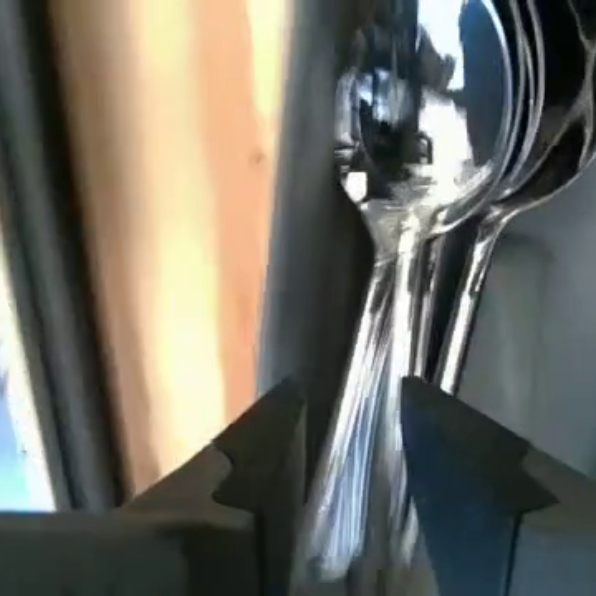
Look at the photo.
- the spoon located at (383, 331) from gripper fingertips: 3.5 cm
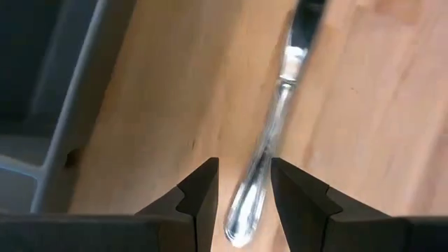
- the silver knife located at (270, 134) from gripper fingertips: 4.8 cm
